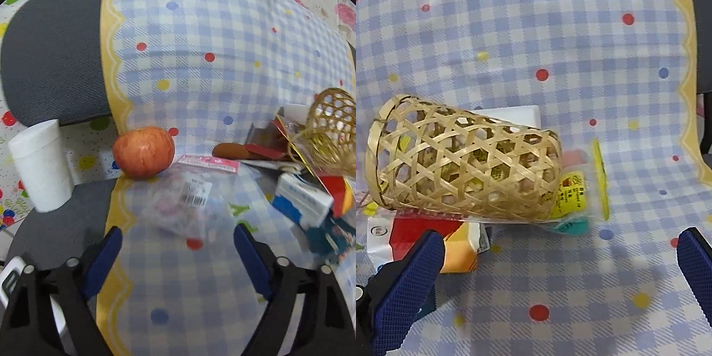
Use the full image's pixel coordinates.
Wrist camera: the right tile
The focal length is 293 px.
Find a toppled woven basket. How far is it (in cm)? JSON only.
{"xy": [461, 164], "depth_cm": 18.1}
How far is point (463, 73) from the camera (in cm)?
32.5
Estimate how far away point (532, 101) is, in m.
0.357
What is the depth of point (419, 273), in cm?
8.4
